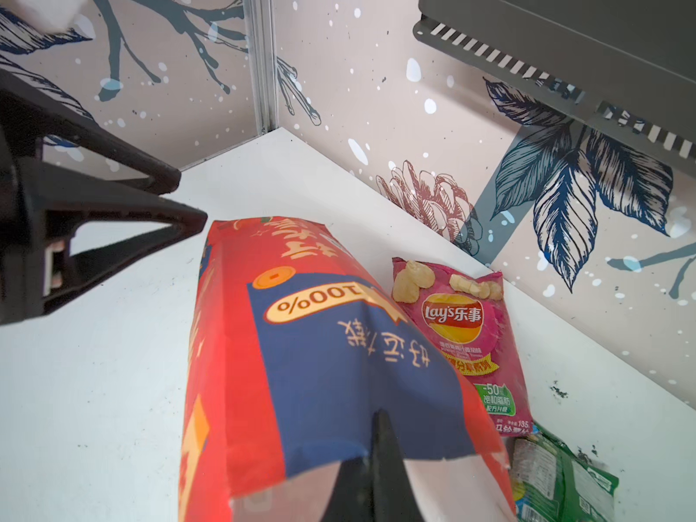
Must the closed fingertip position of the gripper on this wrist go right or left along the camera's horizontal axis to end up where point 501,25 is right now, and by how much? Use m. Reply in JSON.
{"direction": "right", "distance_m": 0.134}

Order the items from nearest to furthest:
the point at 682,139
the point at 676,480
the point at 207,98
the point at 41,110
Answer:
the point at 41,110 < the point at 682,139 < the point at 676,480 < the point at 207,98

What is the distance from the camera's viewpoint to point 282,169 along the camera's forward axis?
66.2 centimetres

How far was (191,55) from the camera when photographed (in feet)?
1.90

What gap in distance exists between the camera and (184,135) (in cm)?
65.5

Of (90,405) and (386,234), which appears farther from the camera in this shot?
(386,234)

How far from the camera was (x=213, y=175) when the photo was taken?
62.2cm

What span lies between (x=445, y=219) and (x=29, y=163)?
1.938 ft

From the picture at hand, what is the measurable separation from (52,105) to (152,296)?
1.211ft

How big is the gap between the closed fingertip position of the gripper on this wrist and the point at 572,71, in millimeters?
314

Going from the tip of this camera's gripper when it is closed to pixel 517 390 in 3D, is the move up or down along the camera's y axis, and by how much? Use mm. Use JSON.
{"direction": "down", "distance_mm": 115}

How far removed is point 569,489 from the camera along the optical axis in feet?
1.08

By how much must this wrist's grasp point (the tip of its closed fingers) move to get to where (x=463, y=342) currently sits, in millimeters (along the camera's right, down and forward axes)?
(161, 61, 319)

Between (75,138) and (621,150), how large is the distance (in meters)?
0.56

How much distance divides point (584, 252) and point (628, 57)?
0.34 meters

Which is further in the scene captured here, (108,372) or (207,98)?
(207,98)

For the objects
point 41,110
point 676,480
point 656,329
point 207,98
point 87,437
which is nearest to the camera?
point 41,110

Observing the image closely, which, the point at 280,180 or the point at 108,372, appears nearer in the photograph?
the point at 108,372

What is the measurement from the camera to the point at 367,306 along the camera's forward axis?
0.12 metres

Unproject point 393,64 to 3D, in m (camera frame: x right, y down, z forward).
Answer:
(0.081, -0.326, 0.509)

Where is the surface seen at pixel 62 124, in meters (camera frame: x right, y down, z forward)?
(-0.128, -0.058, 0.143)

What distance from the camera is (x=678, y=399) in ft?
1.51

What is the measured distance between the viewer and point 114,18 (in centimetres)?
47.4

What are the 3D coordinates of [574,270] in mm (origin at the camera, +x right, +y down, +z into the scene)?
(404, 16, 488)

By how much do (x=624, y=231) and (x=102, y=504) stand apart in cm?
73.1

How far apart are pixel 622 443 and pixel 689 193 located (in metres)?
0.35

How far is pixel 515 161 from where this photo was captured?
46.3cm
